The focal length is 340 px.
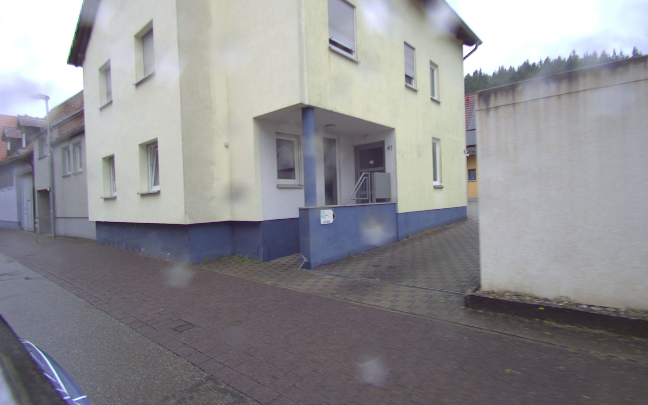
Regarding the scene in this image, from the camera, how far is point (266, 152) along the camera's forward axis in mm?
7642

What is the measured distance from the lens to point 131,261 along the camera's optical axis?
861 cm

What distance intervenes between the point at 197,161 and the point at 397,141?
17.0 feet

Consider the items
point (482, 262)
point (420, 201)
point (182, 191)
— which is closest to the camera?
point (482, 262)

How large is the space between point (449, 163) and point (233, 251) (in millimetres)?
8047

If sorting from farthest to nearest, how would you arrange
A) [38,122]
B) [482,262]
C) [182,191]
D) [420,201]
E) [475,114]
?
[38,122] > [420,201] > [182,191] > [482,262] > [475,114]

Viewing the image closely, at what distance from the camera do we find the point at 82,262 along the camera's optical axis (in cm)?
889

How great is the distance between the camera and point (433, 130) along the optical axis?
11.0m

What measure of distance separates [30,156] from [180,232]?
17.6 meters

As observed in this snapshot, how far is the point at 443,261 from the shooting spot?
6691 millimetres

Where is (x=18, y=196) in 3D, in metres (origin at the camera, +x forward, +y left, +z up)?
(21.98, 19.59, 0.27)

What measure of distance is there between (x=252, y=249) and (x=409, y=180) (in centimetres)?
481

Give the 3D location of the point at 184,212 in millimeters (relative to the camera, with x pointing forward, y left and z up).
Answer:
(7213, 2888, -229)

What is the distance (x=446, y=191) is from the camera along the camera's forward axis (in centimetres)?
1159

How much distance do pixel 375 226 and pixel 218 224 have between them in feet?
12.5

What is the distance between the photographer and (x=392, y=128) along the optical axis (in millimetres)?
9064

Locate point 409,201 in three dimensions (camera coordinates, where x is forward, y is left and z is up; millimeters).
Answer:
(9586, -2565, -18)

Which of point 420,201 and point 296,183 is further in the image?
point 420,201

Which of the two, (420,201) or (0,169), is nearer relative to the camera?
(420,201)

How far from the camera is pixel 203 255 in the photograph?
771cm

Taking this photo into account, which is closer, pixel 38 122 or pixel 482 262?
pixel 482 262

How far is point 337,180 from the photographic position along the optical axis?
9759 millimetres

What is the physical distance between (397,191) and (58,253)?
10.7 metres
